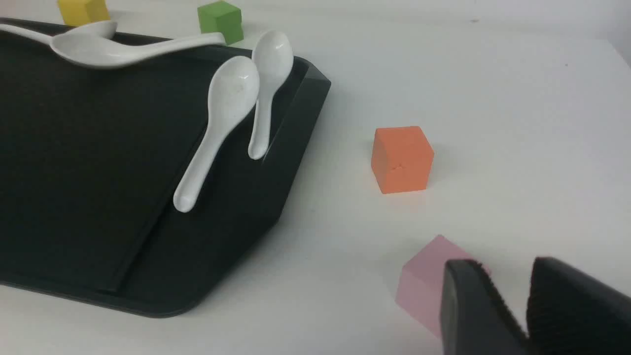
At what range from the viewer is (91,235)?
288 mm

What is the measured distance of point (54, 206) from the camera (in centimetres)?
30.5

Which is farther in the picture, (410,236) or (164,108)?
(164,108)

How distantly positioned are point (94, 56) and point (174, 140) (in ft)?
0.476

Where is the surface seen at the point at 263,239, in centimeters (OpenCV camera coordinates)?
(-3.4, 3.9, 29.3)

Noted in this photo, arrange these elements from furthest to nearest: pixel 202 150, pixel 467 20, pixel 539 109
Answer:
pixel 467 20 → pixel 539 109 → pixel 202 150

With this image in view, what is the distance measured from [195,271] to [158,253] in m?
0.031

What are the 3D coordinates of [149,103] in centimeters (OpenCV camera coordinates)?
(-14.6, -6.8, 39.5)

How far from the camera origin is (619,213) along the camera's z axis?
315 millimetres

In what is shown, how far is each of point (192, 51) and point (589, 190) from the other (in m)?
0.376

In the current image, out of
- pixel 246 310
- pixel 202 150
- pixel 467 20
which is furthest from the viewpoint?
pixel 467 20

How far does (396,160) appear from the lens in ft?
0.998

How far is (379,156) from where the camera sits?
324 millimetres

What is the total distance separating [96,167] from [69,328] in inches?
5.09

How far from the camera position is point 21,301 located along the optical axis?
25.7cm

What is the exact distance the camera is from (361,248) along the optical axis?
0.289 metres

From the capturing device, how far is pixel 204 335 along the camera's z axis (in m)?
0.243

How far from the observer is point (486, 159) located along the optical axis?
357mm

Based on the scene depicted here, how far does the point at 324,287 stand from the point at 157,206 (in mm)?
128

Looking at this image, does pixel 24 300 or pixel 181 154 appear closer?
pixel 24 300

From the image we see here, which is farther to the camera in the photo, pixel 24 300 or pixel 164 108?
pixel 164 108

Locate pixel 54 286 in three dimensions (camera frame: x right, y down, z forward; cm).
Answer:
(-14.8, 6.0, 25.5)

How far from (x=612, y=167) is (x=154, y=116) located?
37.4 cm
